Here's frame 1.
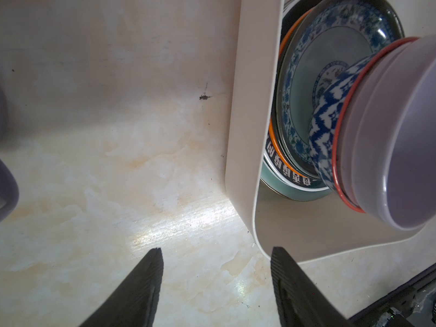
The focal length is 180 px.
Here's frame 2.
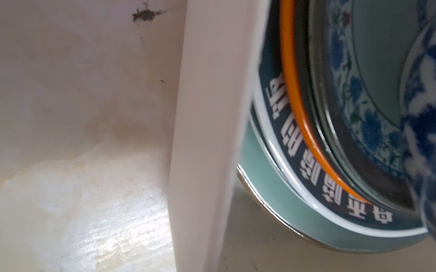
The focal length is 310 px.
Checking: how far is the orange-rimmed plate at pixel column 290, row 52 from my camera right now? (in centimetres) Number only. 10.0
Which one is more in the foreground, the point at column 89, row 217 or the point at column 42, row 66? point at column 42, row 66
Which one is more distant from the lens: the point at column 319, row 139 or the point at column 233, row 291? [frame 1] point at column 233, row 291
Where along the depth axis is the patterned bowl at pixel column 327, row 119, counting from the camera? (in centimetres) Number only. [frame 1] 14.1
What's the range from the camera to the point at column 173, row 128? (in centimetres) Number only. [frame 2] 13.0
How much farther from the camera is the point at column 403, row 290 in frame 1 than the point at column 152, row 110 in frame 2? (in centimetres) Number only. 28.9
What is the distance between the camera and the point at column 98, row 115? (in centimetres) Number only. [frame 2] 11.8
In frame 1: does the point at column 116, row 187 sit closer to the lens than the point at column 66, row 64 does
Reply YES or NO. NO
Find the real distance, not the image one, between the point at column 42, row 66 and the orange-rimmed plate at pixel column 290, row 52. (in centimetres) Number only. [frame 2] 8.7
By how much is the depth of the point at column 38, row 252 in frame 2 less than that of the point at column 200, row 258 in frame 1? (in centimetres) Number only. 8.9
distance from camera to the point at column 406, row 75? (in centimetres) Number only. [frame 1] 10.0
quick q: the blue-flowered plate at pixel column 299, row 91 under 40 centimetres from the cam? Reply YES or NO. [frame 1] YES
